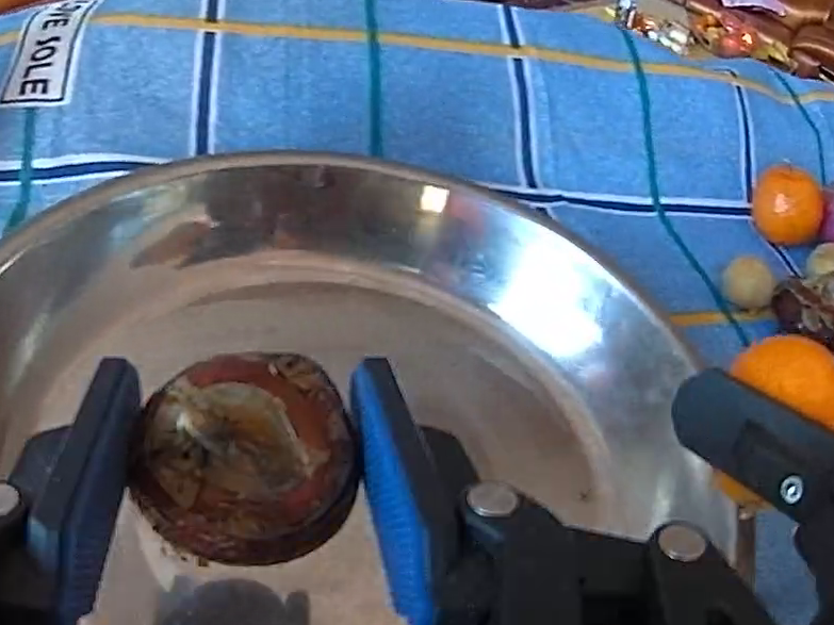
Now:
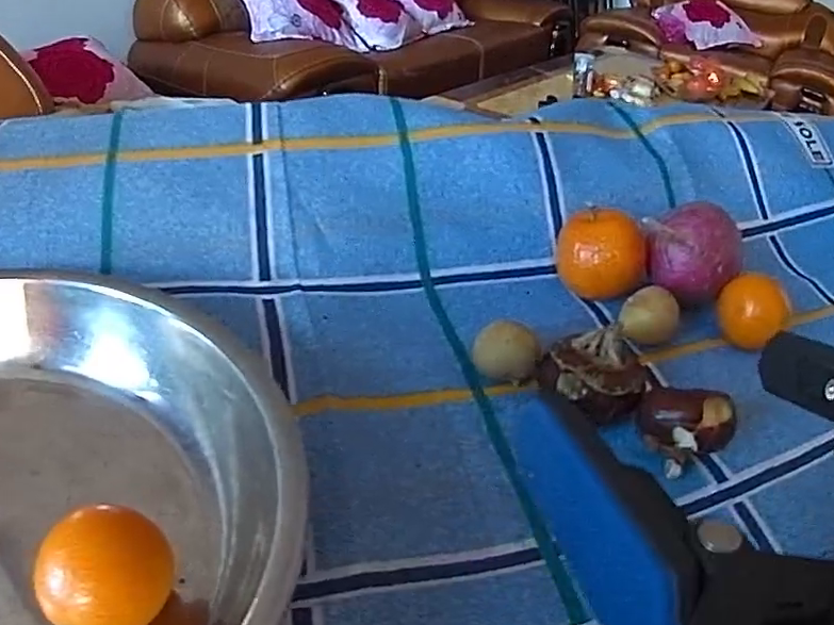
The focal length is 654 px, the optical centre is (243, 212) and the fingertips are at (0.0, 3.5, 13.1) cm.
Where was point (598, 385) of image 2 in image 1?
[829, 322]
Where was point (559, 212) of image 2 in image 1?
[750, 161]
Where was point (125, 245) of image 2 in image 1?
[394, 134]
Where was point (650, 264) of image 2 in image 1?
[824, 223]
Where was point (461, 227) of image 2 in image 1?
[681, 161]
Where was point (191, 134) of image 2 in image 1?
[450, 26]
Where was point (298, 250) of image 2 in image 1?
[558, 161]
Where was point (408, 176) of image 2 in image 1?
[643, 104]
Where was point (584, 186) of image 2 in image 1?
[767, 142]
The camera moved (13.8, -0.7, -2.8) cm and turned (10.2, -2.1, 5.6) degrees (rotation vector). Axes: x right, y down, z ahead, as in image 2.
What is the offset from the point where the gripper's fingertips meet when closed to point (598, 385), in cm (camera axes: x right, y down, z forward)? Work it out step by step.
Match in image 1: (829, 322)
Lens distortion: too large to triangulate
Depth ≈ 20.2 cm
Right of the camera ≈ 12.7 cm
Down from the camera ≈ 6.1 cm
From the fingertips = (right, down, depth) − fingertips = (12.7, 6.1, 20.2) − (0.0, 3.5, 13.1) = (12.7, 2.6, 7.1) cm
Is that point where the fingertips would close? no
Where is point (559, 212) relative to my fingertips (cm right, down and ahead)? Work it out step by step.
Match in image 1: (750, 161)
Lens distortion: too large to triangulate
Depth ≈ 31.4 cm
Right of the camera ≈ 16.6 cm
Down from the camera ≈ 0.0 cm
From the fingertips = (right, down, depth) − fingertips = (16.6, 0.0, 31.4) − (0.0, 3.5, 13.1) = (16.6, -3.5, 18.3) cm
Is that point where the fingertips would close? no
